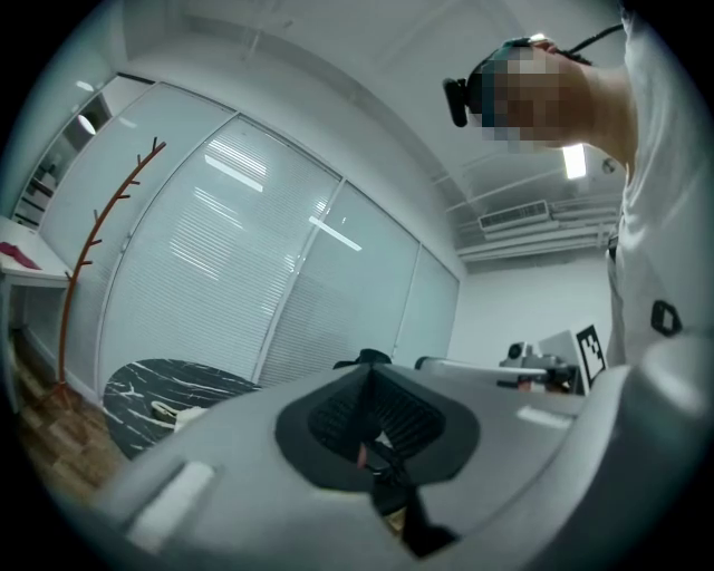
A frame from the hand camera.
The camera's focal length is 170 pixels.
Assess if the spot at pixel (321, 223) is at a larger distance from the camera than the spot at pixel (391, 180). Reply YES or NO.
NO
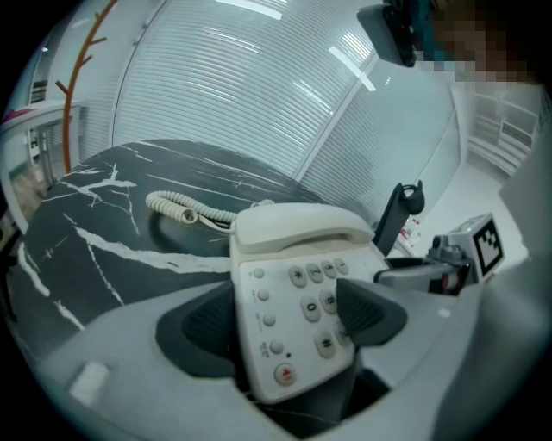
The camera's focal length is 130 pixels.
Assess if the spot at pixel (216, 187) is at a larger distance from the camera than the spot at pixel (293, 185). Reply YES or NO.
NO
